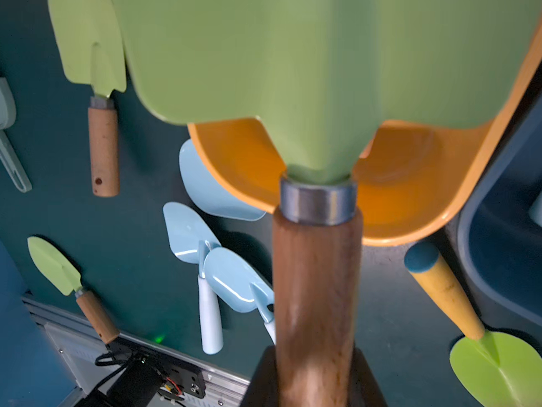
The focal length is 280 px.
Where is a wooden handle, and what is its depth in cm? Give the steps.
Location: (89, 302)
Endpoints: (82, 292), (113, 340)
Span in the image = √((113 − 82)² + (340 − 292)²) = 57 px
Real span ≈ 8.0 cm
Distance from the camera = focal length × real span / span in the image = 280 × 8.0 / 57 = 39.3 cm
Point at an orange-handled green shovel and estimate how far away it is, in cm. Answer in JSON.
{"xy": [497, 365], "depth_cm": 25.4}
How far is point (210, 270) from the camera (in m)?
0.302
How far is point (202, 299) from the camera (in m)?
0.326
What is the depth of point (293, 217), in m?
0.059
